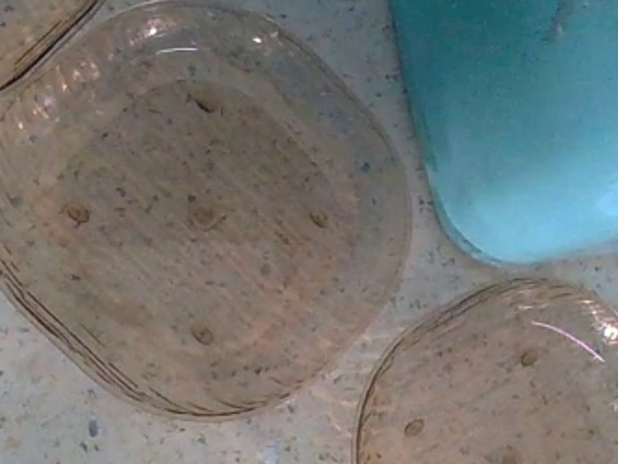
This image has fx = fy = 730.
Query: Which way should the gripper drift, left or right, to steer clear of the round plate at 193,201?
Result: right
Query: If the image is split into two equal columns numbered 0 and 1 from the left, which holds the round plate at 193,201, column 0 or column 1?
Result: column 0
